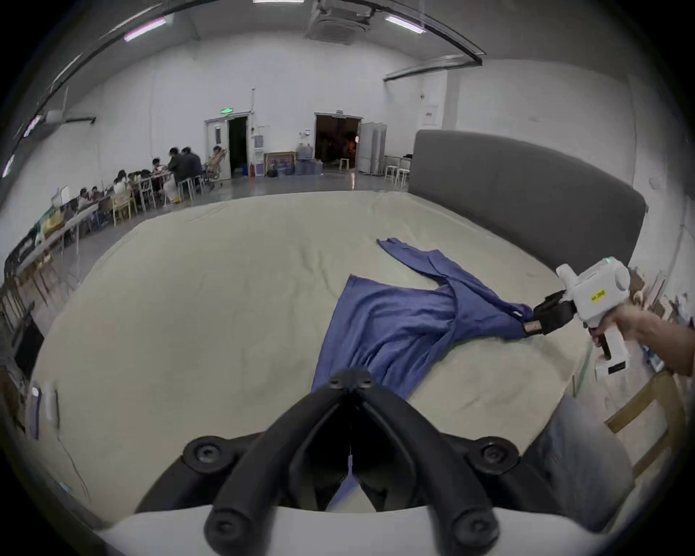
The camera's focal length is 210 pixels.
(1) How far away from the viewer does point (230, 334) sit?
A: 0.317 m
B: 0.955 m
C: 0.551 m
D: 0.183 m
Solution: A
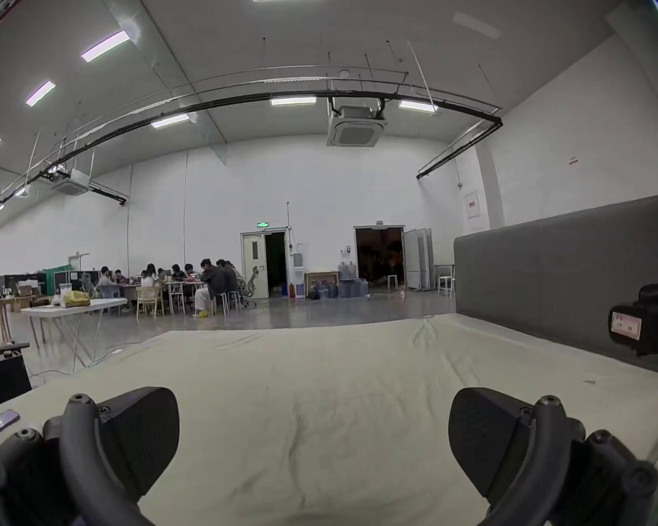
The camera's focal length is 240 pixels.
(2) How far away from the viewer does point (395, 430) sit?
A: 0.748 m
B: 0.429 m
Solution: B
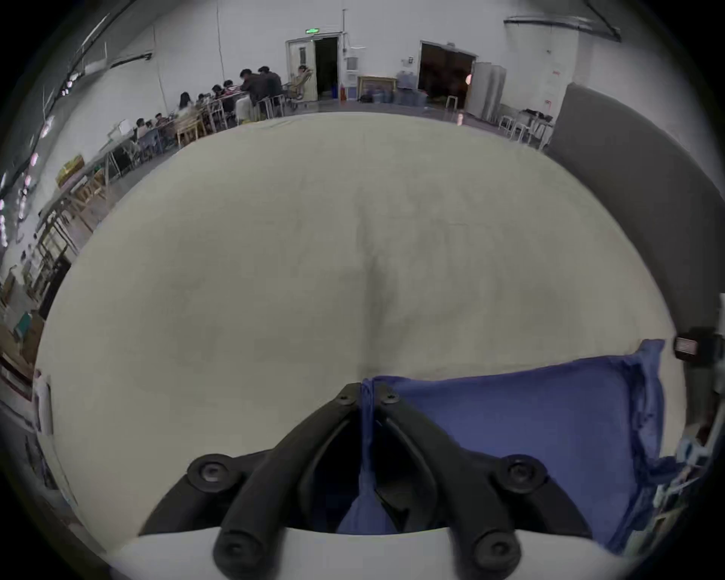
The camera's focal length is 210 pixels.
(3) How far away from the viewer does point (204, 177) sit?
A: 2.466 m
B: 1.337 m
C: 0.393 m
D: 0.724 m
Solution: C
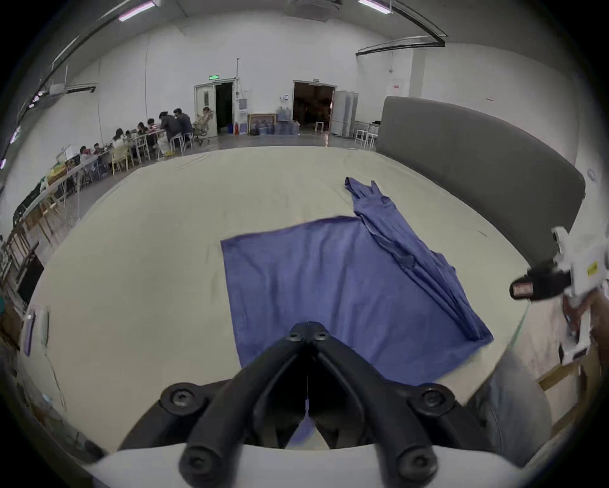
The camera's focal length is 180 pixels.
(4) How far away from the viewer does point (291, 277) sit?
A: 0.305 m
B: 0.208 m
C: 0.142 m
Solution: A
